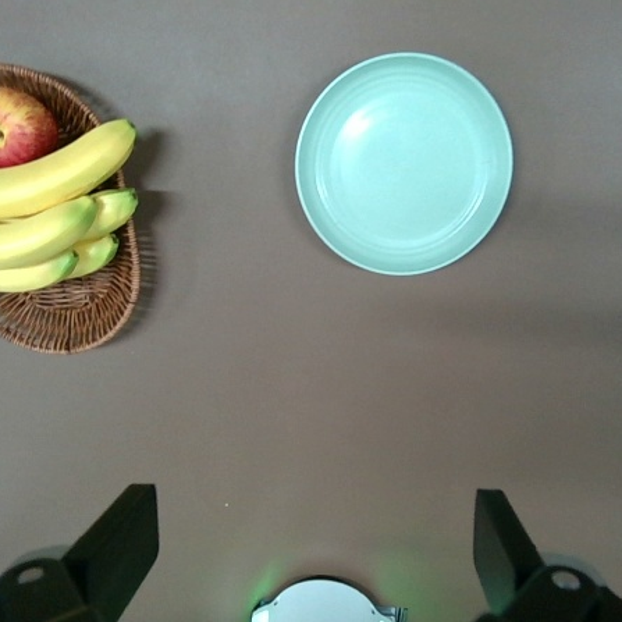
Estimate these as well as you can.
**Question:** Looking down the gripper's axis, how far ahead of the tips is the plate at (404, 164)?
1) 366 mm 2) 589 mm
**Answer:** 1)

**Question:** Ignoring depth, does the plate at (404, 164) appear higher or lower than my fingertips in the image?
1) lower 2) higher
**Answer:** 2)

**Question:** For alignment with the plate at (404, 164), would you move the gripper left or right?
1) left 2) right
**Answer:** 2)

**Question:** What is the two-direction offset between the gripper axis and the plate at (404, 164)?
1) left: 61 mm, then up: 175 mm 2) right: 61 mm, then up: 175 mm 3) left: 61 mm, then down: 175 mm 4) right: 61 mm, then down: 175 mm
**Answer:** 2)

